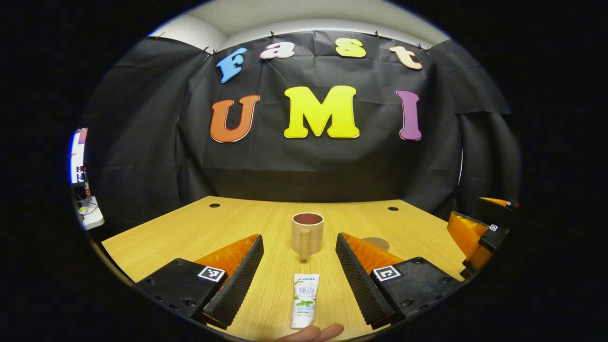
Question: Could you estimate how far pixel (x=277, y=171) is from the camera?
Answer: 66.9 centimetres.

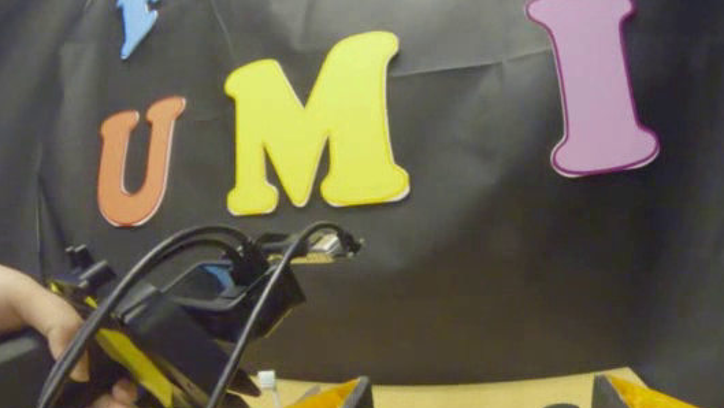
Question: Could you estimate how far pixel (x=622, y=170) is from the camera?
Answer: 52.2 centimetres.

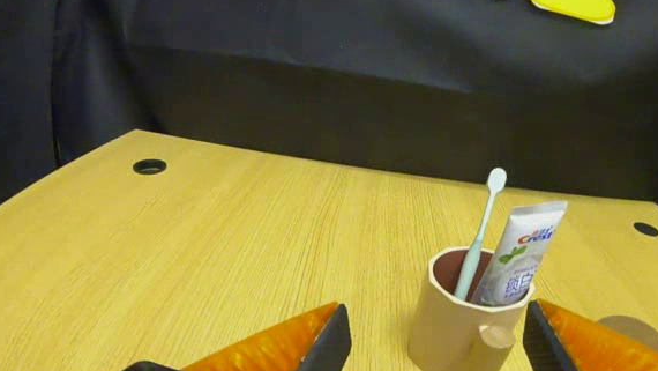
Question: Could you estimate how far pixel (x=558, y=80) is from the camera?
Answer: 45.8 centimetres.

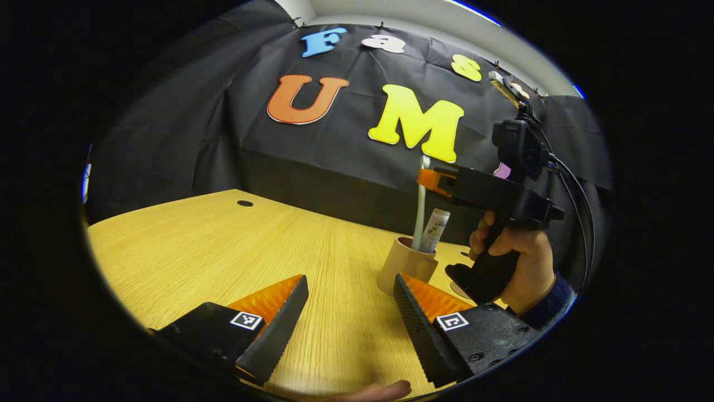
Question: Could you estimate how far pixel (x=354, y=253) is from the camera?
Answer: 38.0 centimetres.

